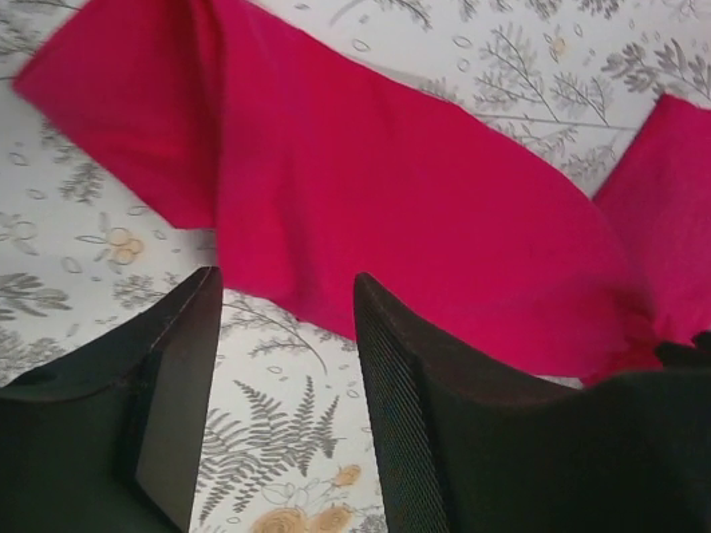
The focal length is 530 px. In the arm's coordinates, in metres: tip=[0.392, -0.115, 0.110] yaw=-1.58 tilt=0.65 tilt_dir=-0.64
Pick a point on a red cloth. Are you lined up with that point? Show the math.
Red cloth: at (327, 172)
Spot straight below the gripper: (214, 204)
Error right in the image ~ 0.052 m
Error up in the image ~ 0.006 m
Image right, in the arm's axes = (cos(yaw), sin(yaw)) = (cos(-1.58), sin(-1.58)) = (-0.009, -1.000)
Image up, in the arm's axes = (-sin(yaw), cos(yaw)) = (1.000, -0.009)
Move = error right * image right + error up * image up = 0.052 * (-0.009, -1.000) + 0.006 * (1.000, -0.009) = (0.006, -0.052) m
Target = tip + move = (0.392, -0.115) + (0.006, -0.052) = (0.398, -0.167) m
Length of the move = sqrt(0.006**2 + (-0.052)**2) = 0.052 m
Lined up (within 0.02 m)? 0.052 >= 0.02, so no
